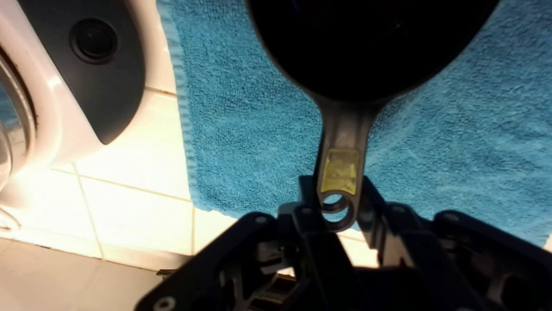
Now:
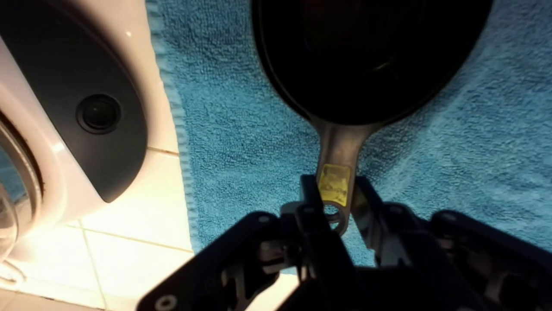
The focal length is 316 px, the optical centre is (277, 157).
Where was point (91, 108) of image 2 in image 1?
[85, 33]
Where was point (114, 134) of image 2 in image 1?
[110, 67]
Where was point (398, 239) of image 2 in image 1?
on the gripper
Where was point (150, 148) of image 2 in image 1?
[148, 88]
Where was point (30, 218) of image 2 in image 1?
[24, 150]
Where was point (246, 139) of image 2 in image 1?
[246, 82]
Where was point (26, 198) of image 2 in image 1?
[20, 128]
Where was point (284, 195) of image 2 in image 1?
[284, 144]
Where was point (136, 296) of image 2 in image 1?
[133, 247]
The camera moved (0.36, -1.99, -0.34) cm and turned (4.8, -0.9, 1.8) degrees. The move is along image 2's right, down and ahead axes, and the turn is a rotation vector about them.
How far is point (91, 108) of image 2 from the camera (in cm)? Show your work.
Same point in image 1: (85, 33)
Lens distortion: small
Without the rotation = (85, 33) rotated by (-4.8, 0.9, -1.8) degrees = (94, 69)
Parallax in y = 69 - 108 = -39 px
Pixels from centre = 69 - 157 = -88 px
Depth = (focal length * move down - pixels from centre * move ahead) / parallax = (316 * (-1.99) - (-88) * (-0.34)) / (-39) = (-628.84 - 29.92) / (-39) = -658.76 / (-39) = 16.9 cm
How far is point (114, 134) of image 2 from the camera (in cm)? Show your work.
Same point in image 1: (110, 67)
Lens distortion: small
Without the rotation = (110, 67) rotated by (-4.8, 0.9, -1.8) degrees = (117, 101)
Parallax in y = 101 - 134 = -33 px
Pixels from centre = 101 - 157 = -56 px
Depth = (focal length * move down - pixels from centre * move ahead) / parallax = (316 * (-1.99) - (-56) * (-0.34)) / (-33) = (-628.84 - 19.04) / (-33) = -647.88 / (-33) = 19.6 cm
